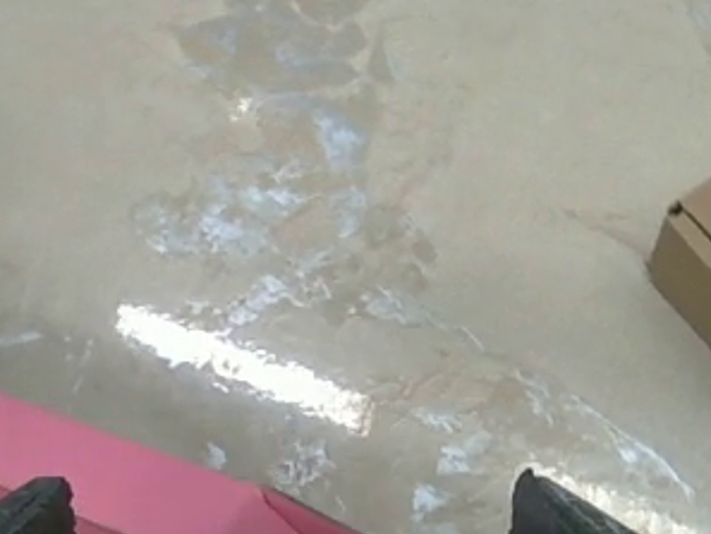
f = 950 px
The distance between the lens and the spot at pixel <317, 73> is 38.9 cm.
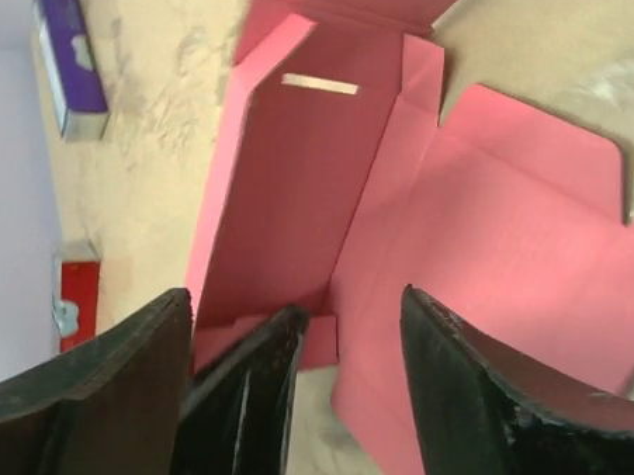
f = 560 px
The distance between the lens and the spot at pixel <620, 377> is 17.1 cm.
